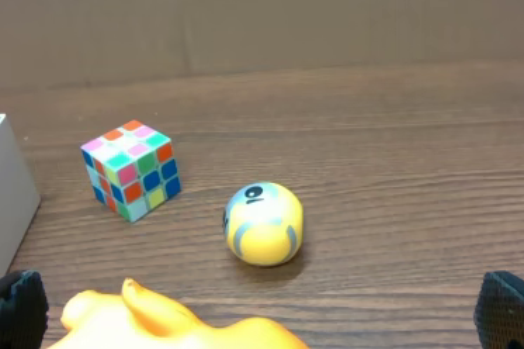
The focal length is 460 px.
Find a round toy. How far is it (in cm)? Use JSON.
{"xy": [263, 211], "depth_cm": 30.2}
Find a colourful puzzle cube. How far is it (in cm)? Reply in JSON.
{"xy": [128, 155], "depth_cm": 36.7}
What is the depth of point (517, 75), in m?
0.555
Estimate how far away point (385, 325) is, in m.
0.280
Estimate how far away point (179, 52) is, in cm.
61.4
